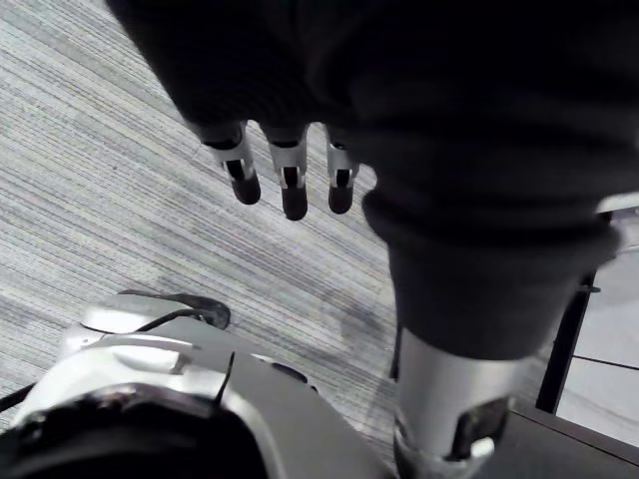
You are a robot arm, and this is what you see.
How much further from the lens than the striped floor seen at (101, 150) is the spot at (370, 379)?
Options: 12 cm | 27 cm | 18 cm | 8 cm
12 cm
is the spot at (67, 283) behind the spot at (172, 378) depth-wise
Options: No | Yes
Yes
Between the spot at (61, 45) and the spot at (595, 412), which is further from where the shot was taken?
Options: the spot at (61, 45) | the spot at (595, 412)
the spot at (595, 412)
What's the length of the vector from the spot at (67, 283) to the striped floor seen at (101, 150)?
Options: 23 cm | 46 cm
23 cm
